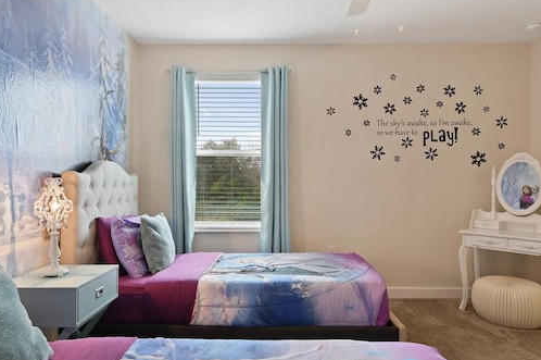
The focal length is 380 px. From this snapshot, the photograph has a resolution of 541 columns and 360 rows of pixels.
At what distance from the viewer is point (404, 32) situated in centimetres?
342

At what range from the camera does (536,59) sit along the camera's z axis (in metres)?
3.61

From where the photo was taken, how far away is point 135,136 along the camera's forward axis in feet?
12.3

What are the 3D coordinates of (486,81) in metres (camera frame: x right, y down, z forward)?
(2.15, -0.99, 3.71)

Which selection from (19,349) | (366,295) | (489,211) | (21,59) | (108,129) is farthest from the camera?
(489,211)

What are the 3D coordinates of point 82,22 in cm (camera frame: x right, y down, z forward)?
(-134, -112, 265)

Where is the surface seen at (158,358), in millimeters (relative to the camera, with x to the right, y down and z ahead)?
(-413, 654, 1392)

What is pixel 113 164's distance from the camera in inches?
117

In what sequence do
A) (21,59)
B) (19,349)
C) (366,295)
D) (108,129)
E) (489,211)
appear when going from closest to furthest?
(19,349), (21,59), (366,295), (108,129), (489,211)

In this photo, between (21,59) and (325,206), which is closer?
(21,59)

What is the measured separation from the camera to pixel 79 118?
2652 millimetres

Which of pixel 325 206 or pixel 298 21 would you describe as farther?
pixel 325 206

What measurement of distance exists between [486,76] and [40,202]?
3.95 metres

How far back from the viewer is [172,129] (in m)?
3.69

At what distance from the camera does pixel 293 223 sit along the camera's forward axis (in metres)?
3.77

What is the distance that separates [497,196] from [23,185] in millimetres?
3838

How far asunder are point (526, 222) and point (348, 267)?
5.82 ft

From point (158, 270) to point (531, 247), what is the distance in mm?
2941

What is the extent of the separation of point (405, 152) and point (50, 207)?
3090 mm

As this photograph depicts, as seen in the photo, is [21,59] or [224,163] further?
[224,163]

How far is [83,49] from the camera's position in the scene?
8.78 ft

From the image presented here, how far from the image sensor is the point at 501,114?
3.71m

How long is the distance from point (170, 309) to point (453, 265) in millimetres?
2827
